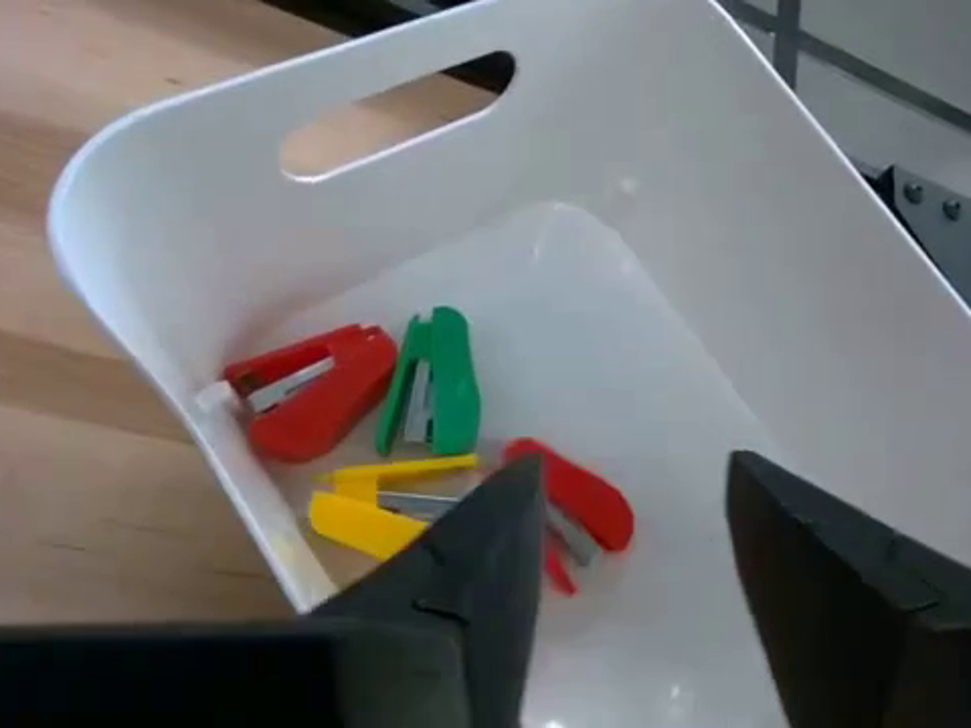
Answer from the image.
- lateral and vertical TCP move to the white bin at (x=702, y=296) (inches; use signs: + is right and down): +1.0, -0.2
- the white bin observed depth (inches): 7.9
